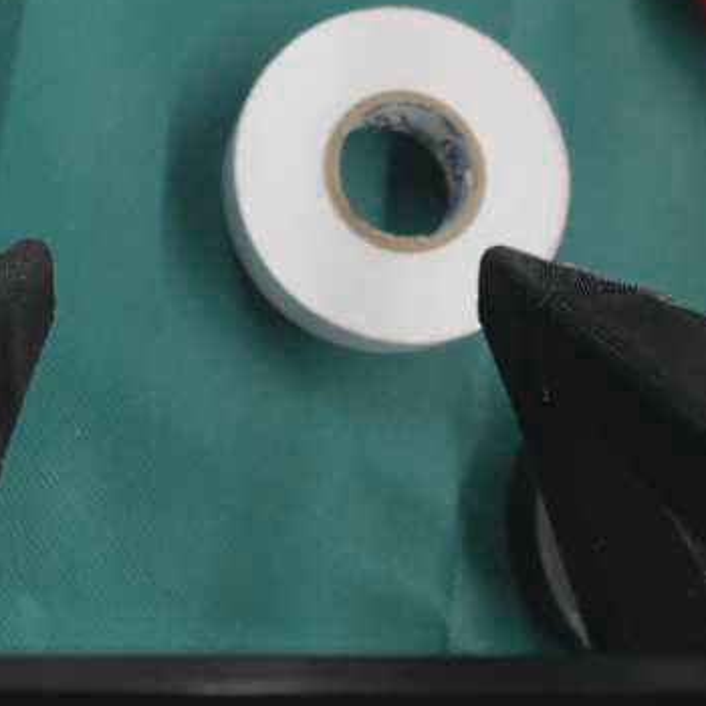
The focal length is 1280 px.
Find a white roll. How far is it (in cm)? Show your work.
Pixel: (406, 69)
Opposite edges: (269, 300), (512, 57)
Size in the image = √((512 − 269)² + (300 − 57)²) = 344 px
True size ≈ 7.8 cm
Distance = focal length × true size ÷ size in the image = 1280 × 7.8 ÷ 344 = 29.0 cm
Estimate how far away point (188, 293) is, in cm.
28.3
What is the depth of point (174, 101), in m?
0.292
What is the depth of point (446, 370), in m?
0.289
